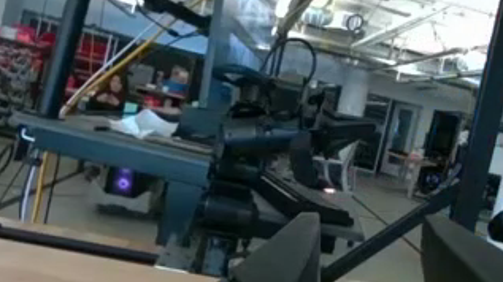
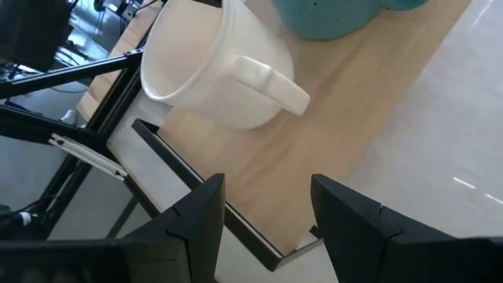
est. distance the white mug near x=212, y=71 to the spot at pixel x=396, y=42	0.16 m
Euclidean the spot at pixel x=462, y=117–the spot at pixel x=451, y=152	0.04 m
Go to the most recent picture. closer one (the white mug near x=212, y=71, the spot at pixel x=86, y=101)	the white mug near x=212, y=71
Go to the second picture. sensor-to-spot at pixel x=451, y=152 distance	0.29 m
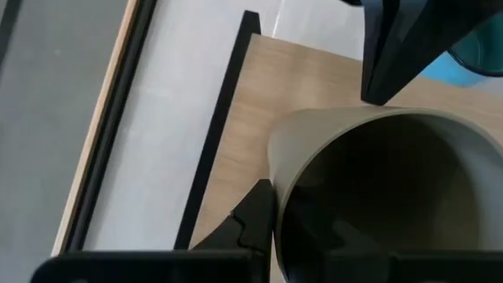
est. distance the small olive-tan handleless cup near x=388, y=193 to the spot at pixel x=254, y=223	0.11 m
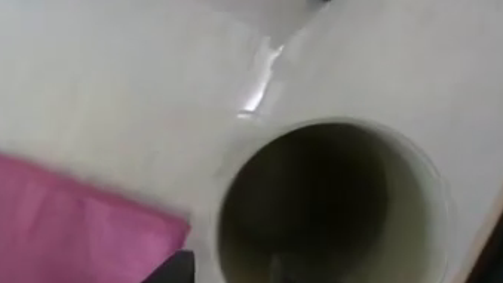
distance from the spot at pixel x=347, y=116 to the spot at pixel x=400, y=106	0.03 m
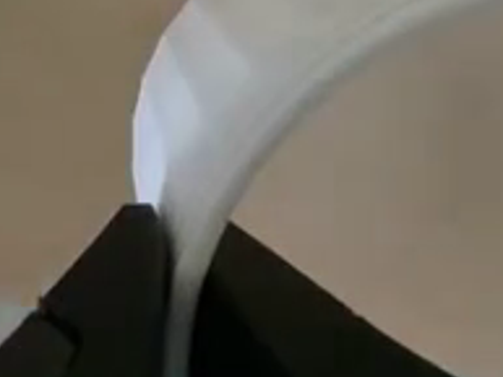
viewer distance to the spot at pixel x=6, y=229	0.21 m
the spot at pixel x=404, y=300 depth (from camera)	0.15 m
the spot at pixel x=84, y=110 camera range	0.21 m
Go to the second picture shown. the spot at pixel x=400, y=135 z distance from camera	0.32 m
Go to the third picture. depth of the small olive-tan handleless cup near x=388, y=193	0.15 m
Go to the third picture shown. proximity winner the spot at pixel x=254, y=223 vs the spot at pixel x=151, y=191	the spot at pixel x=254, y=223
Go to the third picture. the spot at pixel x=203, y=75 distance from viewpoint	0.40 m
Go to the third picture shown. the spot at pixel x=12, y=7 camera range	1.37 m
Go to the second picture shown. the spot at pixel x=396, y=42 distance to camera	0.20 m
